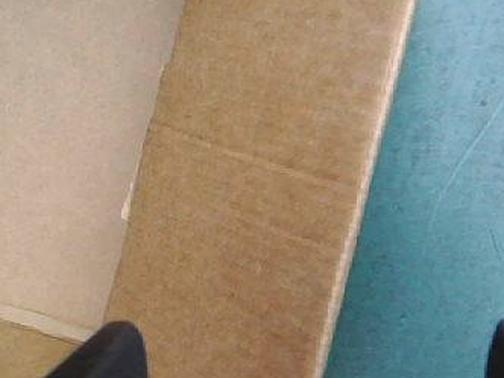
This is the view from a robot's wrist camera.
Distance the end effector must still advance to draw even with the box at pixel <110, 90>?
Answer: roughly 20.4 cm
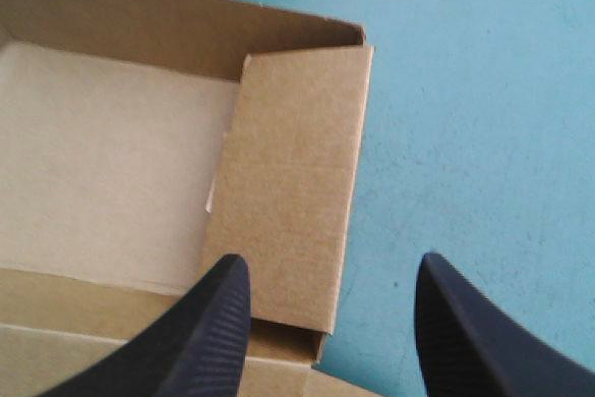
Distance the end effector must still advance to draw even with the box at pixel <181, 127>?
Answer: roughly 27.6 cm
